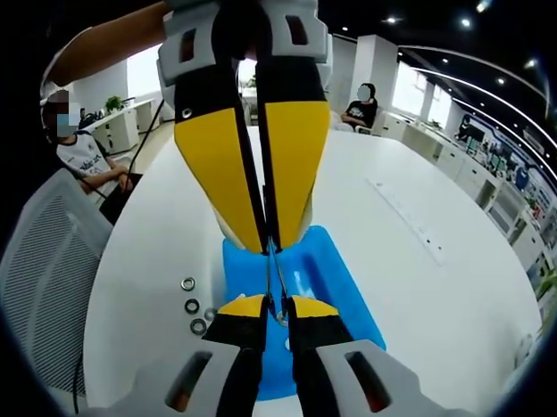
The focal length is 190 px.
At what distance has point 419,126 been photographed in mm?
2240

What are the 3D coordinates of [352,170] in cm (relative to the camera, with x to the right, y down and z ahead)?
(19.9, -10.3, 47.8)

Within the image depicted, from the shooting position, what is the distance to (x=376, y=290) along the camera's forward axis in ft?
0.700

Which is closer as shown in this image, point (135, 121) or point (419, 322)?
point (419, 322)

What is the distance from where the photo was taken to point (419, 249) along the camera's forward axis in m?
0.272

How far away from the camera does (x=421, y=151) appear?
2223 millimetres

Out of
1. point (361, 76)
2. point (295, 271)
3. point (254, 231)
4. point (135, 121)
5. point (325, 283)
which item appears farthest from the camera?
point (361, 76)

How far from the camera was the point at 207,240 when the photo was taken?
0.260m

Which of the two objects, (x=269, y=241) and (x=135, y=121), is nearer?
(x=269, y=241)

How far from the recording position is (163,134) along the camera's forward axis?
3011 millimetres

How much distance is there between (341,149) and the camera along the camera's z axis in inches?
23.73

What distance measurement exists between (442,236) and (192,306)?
48.0 cm

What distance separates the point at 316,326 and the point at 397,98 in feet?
17.402

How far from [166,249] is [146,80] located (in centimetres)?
488.6

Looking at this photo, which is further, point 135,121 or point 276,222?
point 135,121

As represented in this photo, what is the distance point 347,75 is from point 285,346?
492.8 cm

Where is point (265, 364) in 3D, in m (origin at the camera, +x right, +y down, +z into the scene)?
(-0.013, 0.152, 0.137)

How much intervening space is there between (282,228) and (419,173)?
0.735 meters

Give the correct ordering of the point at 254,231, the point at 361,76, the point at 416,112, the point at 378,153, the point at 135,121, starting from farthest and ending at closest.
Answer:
the point at 416,112 → the point at 361,76 → the point at 135,121 → the point at 378,153 → the point at 254,231

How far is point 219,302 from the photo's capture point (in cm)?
18.9

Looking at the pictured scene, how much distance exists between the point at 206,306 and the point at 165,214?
190 millimetres

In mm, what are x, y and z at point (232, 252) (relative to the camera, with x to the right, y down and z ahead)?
(-50, 48, 199)

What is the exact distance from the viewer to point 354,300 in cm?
15.7
